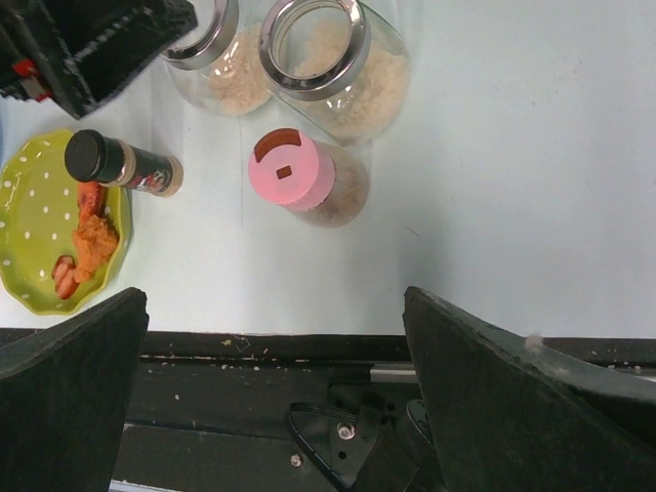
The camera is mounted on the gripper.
Q1. Scanning the picture left to right like English text, which would you reach first, the little shaker seen at (124, 163) or the pink-lidded jar seen at (293, 169)?
A1. The little shaker

Q2. If the photo were cut along a vertical line running between the pink-lidded jar seen at (293, 169) and the little shaker seen at (124, 163), which piece would hold the pink-lidded jar seen at (293, 169), the left or right one?
A2. Right

